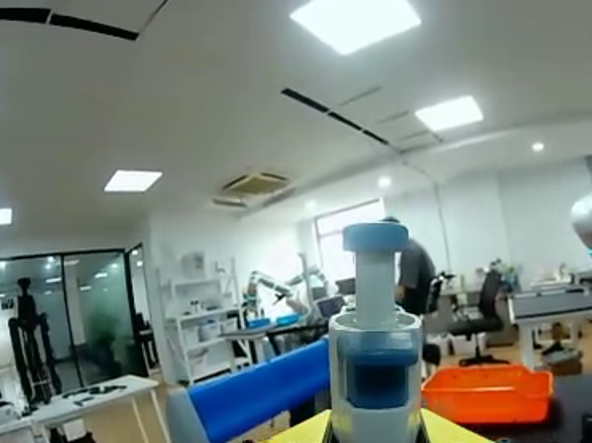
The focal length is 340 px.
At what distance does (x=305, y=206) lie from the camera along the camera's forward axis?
19.144 ft

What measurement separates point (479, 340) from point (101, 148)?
14.054 ft

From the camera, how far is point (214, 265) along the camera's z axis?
5341mm

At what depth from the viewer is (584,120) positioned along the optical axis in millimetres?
2754

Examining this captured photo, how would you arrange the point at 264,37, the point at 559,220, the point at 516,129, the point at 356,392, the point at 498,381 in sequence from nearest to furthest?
the point at 356,392
the point at 498,381
the point at 264,37
the point at 516,129
the point at 559,220

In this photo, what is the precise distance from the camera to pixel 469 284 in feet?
13.99

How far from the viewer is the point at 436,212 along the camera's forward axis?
5295 mm

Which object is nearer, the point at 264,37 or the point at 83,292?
the point at 264,37

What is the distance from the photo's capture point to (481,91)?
2676 mm

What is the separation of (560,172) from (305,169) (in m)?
3.93

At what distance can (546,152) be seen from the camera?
384.2 cm

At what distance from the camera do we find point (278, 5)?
1.69 m

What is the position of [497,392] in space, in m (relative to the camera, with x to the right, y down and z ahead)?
(0.388, 0.331, 0.516)

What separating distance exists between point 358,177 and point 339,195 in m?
0.76

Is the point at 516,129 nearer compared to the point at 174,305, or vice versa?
the point at 516,129

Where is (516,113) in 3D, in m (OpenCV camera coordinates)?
(2.305, -1.324, 3.052)

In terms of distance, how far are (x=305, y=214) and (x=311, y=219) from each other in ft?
0.95

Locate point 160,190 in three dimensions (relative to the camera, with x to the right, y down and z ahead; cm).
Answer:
(-182.1, -47.2, 428.1)

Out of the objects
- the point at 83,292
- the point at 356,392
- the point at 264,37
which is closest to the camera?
the point at 356,392

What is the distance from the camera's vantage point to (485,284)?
282.3 centimetres

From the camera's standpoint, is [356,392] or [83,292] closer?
[356,392]

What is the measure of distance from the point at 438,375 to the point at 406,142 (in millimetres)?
3581

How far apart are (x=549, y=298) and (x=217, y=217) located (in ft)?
16.46
